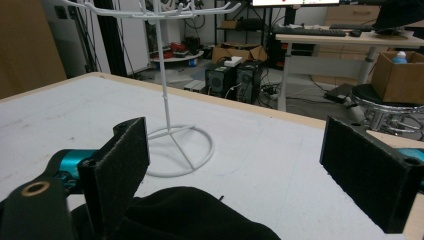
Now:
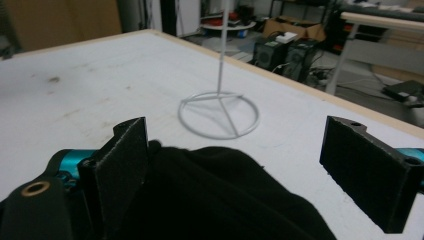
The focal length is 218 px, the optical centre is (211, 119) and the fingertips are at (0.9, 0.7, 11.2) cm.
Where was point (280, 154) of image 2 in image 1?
[238, 179]
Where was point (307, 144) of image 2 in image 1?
[262, 163]
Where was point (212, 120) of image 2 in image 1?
[166, 157]
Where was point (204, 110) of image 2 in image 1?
[157, 148]
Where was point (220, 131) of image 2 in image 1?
[176, 167]
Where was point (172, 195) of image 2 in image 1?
out of view
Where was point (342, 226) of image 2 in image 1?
out of view
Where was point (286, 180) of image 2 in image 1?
[247, 205]
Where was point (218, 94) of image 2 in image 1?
[169, 130]
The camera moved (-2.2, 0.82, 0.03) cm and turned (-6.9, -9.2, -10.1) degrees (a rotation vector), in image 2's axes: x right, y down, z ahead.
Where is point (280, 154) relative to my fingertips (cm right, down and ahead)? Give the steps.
Match in image 1: (238, 179)
Lens distortion: small
Without the rotation = (238, 179) rotated by (6.9, 9.2, 10.1) degrees = (264, 160)
Parallax in x = 264 - 280 = -16 px
Pixels from centre = 264 - 211 = 53 px
Depth = (focal length · move right - pixels from centre · move ahead) / parallax = (218 · (-2.2) - 53 · 0.03) / (-16) = (-479.6 - 1.59) / (-16) = -481.19 / (-16) = 30.1 cm
Right of the camera = (x - centre x) · depth / focal length = (280 - 211) · 30.1 / 218 = 9.5 cm
Down from the camera = (y - centre y) · depth / focal length = (154 - 119) · 30.1 / 218 = 4.8 cm
From the fingertips = (right, down, depth) - fingertips = (9.5, 4.8, 30.1) - (0.9, 0.7, 11.2) = (8.6, 4.1, 18.9) cm
Between the fingers? no
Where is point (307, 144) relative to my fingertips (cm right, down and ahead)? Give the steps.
Match in image 1: (262, 163)
Lens distortion: small
Without the rotation = (262, 163) rotated by (6.9, 9.2, 10.1) degrees = (292, 149)
Parallax in x = 292 - 307 = -15 px
Pixels from centre = 292 - 211 = 81 px
Depth = (focal length · move right - pixels from centre · move ahead) / parallax = (218 · (-2.2) - 81 · 0.03) / (-15) = (-479.6 - 2.43) / (-15) = -482.03 / (-15) = 32.1 cm
Right of the camera = (x - centre x) · depth / focal length = (307 - 211) · 32.1 / 218 = 14.1 cm
Down from the camera = (y - centre y) · depth / focal length = (144 - 119) · 32.1 / 218 = 3.7 cm
From the fingertips = (right, down, depth) - fingertips = (14.1, 3.7, 32.1) - (0.9, 0.7, 11.2) = (13.2, 3.0, 20.9) cm
Between the fingers? no
